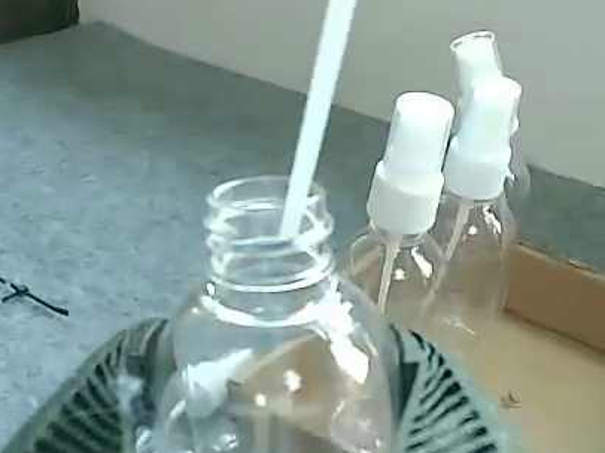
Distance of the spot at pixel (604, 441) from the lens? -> 279 millimeters
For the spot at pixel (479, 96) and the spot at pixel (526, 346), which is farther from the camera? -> the spot at pixel (526, 346)
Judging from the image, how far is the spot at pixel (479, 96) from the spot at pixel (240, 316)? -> 158 millimeters
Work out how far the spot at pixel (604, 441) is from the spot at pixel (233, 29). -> 461 millimeters
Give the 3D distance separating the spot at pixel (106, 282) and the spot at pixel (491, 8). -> 307 millimeters
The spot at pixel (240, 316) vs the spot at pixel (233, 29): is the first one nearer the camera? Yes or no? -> yes
